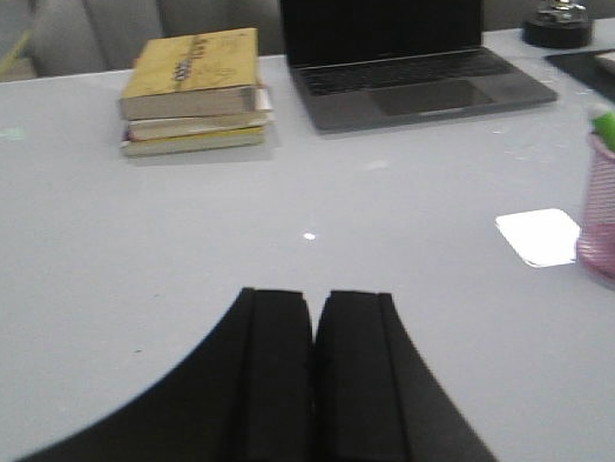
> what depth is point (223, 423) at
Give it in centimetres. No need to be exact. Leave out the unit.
7
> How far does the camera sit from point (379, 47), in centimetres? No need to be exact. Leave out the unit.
83
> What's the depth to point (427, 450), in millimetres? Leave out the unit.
73
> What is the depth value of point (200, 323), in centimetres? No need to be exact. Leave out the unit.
41
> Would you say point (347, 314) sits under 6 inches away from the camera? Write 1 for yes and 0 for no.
1
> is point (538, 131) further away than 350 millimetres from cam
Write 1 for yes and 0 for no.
1
